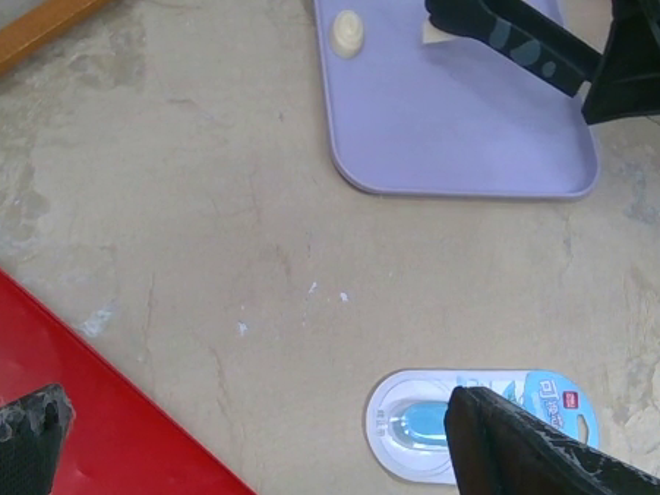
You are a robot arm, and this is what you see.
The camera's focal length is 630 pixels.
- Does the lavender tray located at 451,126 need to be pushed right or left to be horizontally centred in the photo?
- left
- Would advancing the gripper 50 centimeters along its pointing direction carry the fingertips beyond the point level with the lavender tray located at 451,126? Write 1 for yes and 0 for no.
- 1
